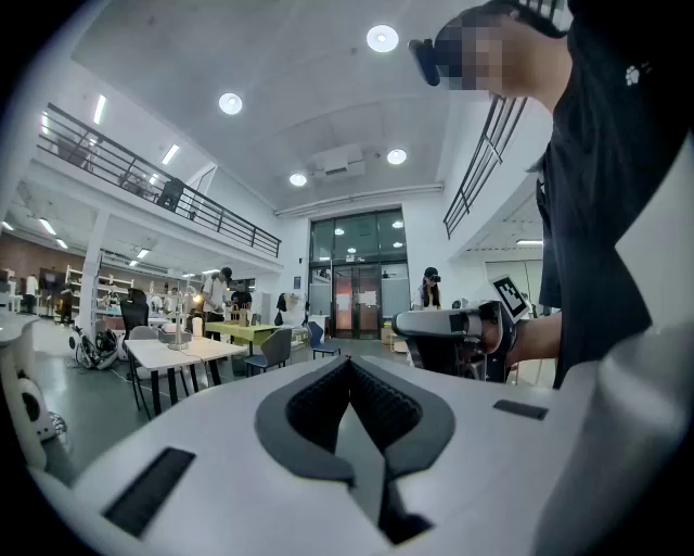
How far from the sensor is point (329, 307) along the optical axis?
5501mm

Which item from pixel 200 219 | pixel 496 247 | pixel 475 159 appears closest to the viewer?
pixel 475 159

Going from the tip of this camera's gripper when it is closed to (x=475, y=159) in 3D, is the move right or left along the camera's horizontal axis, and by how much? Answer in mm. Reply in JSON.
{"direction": "right", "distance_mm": 2425}

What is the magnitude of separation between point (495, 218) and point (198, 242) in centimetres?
591.1

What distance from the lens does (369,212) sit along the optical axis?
5.740 meters

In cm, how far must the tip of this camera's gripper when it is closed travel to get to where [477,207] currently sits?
364.7

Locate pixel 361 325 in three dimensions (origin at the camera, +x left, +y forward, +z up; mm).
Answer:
(-479, 5122, -1549)

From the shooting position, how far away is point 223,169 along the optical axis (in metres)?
3.609

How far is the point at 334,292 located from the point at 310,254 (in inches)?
69.06

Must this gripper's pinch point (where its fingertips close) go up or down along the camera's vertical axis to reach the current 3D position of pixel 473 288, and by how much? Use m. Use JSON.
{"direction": "down", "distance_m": 0.280}

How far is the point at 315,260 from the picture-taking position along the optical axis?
600.6 centimetres

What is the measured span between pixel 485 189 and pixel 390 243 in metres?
3.339

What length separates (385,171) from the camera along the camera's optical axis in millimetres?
4595

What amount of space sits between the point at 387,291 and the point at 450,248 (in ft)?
7.432

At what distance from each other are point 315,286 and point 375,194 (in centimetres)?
383.1

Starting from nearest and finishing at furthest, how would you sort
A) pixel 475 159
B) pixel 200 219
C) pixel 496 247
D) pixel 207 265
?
pixel 475 159, pixel 200 219, pixel 496 247, pixel 207 265

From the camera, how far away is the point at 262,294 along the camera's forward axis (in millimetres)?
5494

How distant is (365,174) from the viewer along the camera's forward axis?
188.42 inches

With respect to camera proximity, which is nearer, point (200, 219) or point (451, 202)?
point (200, 219)

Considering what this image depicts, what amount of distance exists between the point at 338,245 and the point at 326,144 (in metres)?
3.297

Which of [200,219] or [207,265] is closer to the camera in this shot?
[200,219]

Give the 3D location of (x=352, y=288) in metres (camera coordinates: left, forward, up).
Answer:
(-0.208, 5.407, -0.376)

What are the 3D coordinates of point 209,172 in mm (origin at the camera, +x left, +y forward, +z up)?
(4102, 3556, 3149)

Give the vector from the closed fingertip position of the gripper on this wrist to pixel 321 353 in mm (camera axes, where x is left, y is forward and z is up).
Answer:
(571, 3342, -1660)

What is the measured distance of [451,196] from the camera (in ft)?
12.807

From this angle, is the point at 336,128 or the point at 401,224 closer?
the point at 336,128

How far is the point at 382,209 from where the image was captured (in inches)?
216.43
